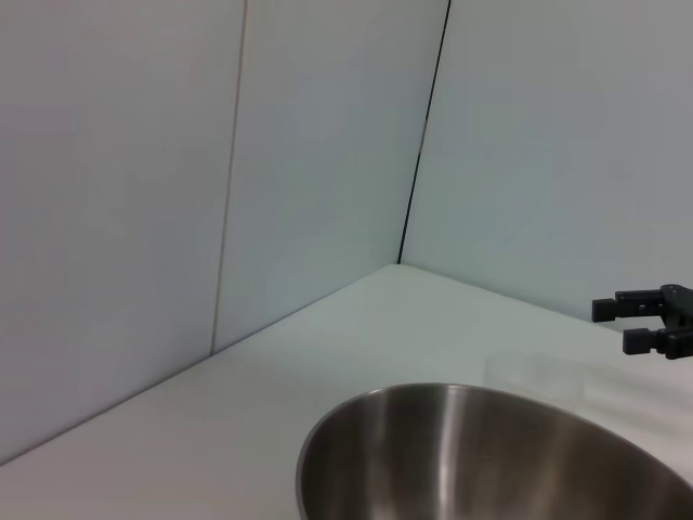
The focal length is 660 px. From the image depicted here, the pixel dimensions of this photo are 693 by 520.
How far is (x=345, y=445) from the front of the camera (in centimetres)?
37.9

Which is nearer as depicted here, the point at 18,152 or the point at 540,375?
the point at 18,152

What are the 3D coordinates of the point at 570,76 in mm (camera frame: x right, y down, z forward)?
(269, -218, 776)

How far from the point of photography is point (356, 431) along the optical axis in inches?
15.20

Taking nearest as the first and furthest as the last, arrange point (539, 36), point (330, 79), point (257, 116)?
point (257, 116), point (330, 79), point (539, 36)

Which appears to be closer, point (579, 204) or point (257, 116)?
point (257, 116)

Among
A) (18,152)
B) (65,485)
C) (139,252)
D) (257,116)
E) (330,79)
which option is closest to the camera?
(18,152)

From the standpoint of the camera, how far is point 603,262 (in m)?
0.81

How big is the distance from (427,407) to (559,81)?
520mm

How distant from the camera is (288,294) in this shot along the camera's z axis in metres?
0.69

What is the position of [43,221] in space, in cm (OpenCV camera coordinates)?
(-17.9, -2.5, 40.3)

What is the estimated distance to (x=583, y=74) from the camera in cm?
76.9

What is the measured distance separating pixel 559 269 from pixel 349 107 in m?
0.35

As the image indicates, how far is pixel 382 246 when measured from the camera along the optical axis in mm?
880

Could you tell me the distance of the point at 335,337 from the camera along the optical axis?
26.68 inches

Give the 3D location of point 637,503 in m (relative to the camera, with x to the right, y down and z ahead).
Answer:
(0.166, 0.134, 0.371)

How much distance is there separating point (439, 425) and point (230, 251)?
25.3 centimetres

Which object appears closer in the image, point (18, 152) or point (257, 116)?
point (18, 152)

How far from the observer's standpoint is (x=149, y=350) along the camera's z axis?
52.7 cm

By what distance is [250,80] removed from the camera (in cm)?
53.3

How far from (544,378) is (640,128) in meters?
0.32

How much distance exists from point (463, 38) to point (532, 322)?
1.185 ft

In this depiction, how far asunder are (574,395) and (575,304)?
228 millimetres
